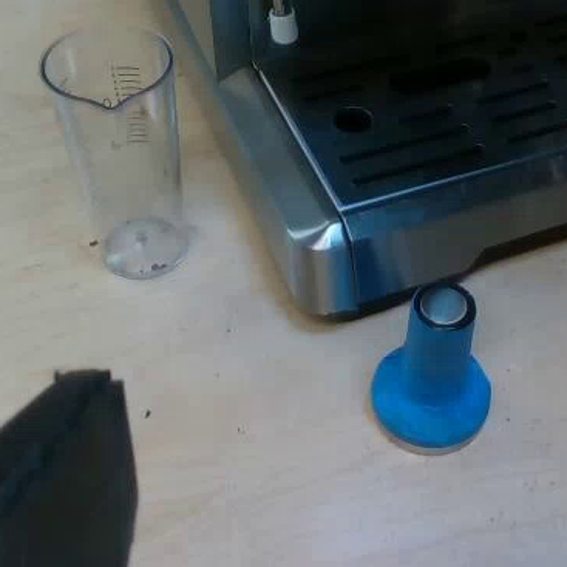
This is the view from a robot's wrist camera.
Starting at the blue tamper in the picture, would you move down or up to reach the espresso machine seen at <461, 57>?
Up.
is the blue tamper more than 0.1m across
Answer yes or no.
No.
